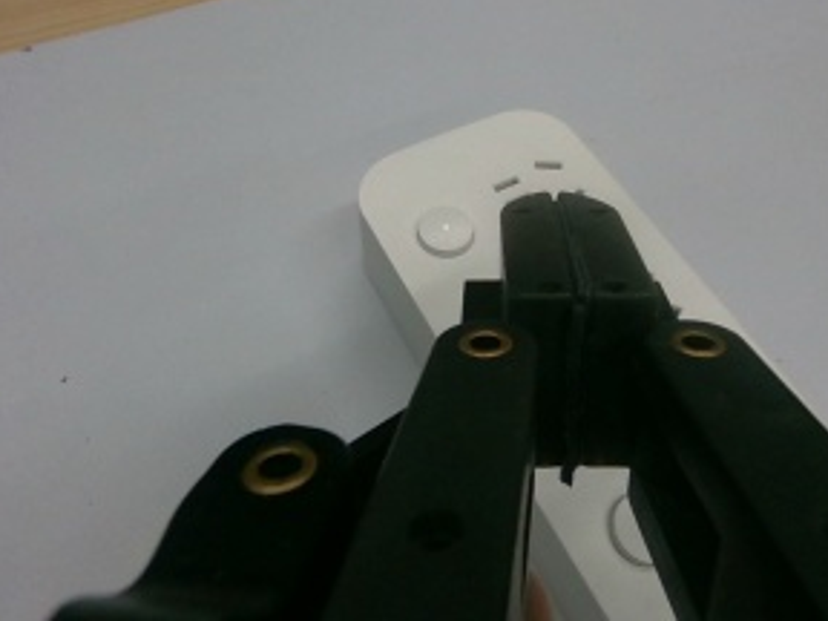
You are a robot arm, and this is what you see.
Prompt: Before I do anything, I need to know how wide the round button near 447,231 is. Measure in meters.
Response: It measures about 0.015 m.

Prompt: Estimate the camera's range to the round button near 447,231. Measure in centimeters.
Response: That's 16.2 cm.

